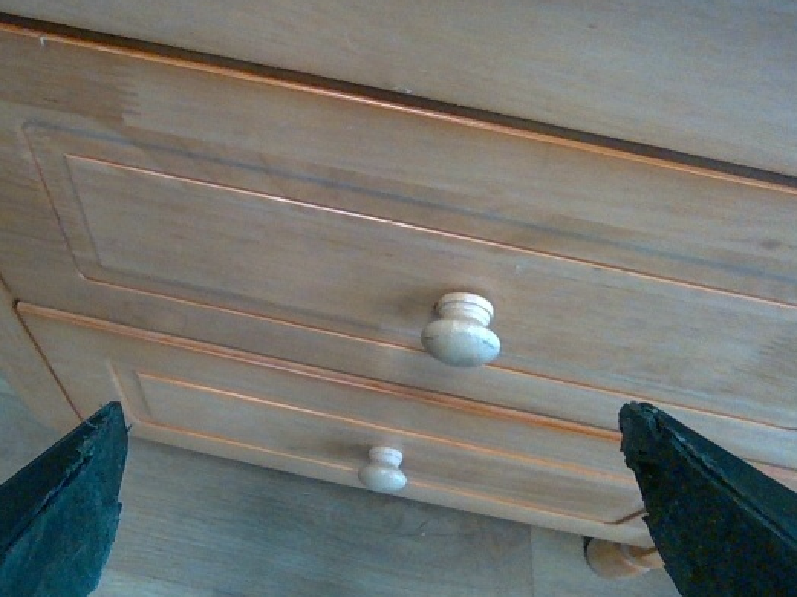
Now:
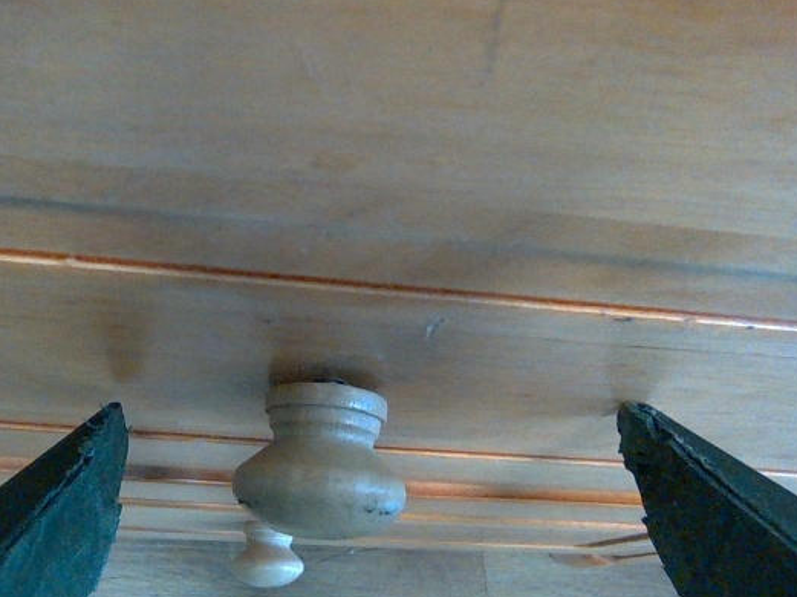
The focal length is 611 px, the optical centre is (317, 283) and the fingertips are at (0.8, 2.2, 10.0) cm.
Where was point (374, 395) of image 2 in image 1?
[487, 301]
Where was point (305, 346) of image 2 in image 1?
[458, 272]
